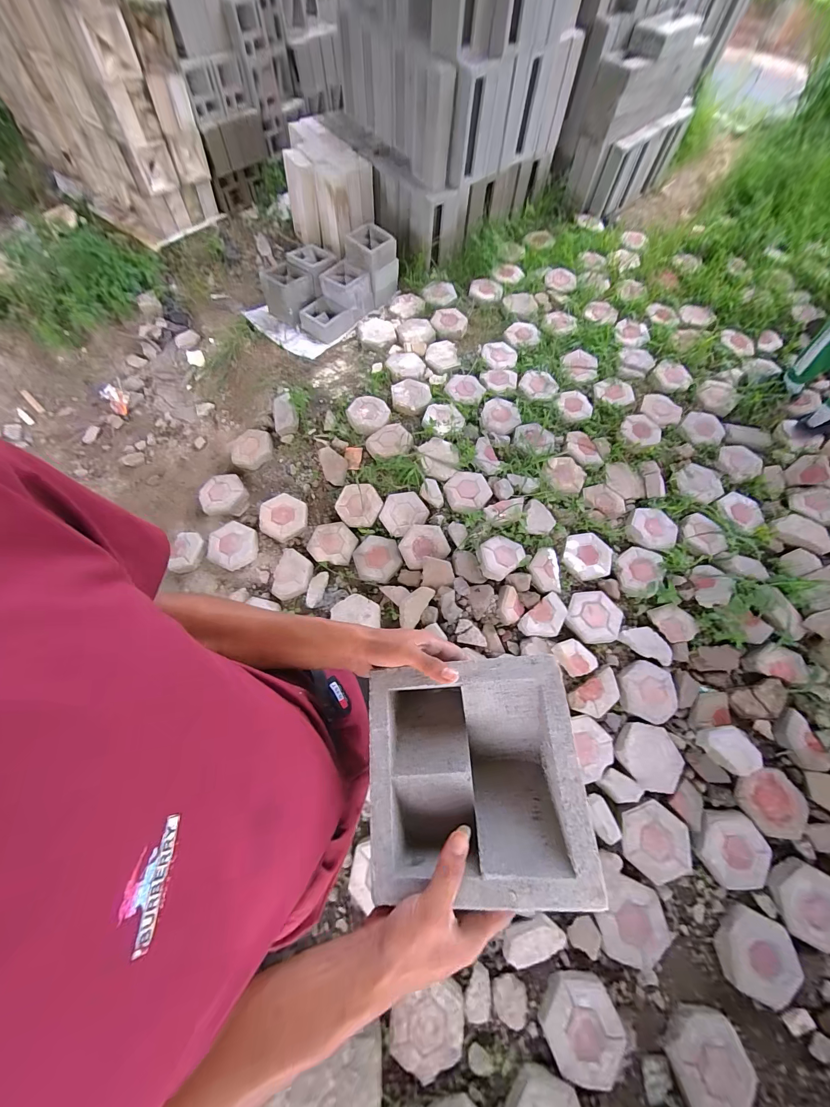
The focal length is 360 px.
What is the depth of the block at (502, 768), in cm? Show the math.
Opposite edges: (491, 658), (491, 911)
Real size: about 25.4 cm
Apparent size = 911 - 658 = 253 px
Distance = focal length * real size / apparent size = 360 * 25.4 / 253 = 36.1 cm
